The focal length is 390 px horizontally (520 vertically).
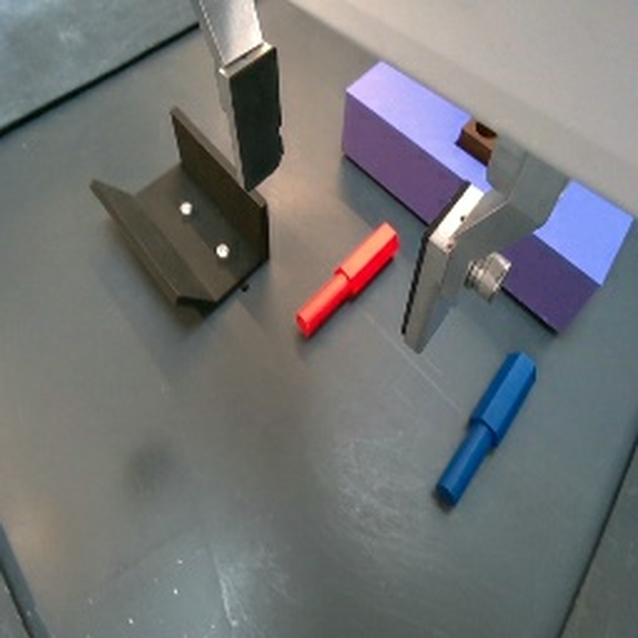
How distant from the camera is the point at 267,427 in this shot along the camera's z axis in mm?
269

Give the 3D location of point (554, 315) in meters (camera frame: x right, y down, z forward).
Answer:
(0.187, -0.002, 0.298)

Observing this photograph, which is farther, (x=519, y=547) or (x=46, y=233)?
(x=46, y=233)

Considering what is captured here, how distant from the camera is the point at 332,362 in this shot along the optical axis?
292mm

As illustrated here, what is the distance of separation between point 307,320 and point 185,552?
0.139 metres

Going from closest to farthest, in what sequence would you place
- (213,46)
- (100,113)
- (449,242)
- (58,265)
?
(449,242) → (213,46) → (58,265) → (100,113)

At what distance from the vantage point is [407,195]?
0.351m

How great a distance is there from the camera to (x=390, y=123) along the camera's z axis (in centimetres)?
32.7

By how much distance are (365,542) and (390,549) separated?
0.016 metres

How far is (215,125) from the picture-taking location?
1.312 feet

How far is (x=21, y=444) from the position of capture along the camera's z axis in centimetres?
25.8

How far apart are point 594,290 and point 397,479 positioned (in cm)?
16.9

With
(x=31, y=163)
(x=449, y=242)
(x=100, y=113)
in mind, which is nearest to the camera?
(x=449, y=242)

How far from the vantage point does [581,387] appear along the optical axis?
0.291 meters

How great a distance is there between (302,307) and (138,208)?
0.162 m

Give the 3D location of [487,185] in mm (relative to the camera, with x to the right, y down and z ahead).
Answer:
(135, -77, 299)

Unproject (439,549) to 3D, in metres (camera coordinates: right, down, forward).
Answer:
(0.079, 0.108, 0.240)

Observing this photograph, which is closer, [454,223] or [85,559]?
[454,223]

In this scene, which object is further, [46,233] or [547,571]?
[46,233]

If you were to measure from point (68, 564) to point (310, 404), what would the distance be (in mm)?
164

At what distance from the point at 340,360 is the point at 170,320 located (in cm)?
13.3

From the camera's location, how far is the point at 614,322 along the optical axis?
317mm

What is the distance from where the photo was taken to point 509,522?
24.9 cm
